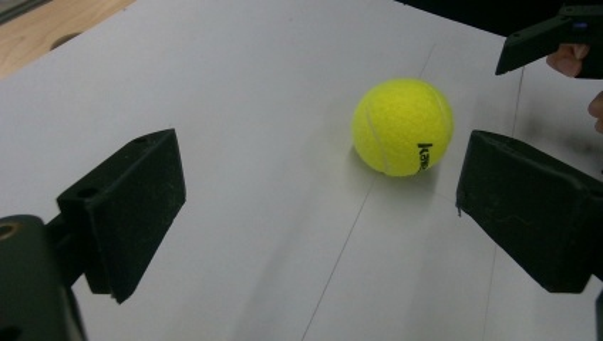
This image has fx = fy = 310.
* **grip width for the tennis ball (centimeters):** 6.3
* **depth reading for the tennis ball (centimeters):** 18.4
